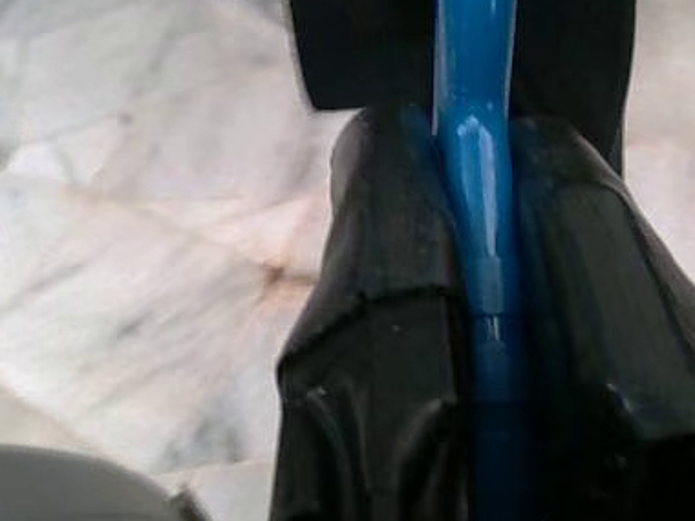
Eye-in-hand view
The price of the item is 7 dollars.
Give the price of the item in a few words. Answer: 7 dollars
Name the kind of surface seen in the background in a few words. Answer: A pale marble-like tiled floor
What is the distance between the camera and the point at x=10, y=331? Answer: 1093 millimeters.
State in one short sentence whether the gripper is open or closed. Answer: The gripper is closed around a blue object.
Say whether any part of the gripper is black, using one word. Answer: Yes
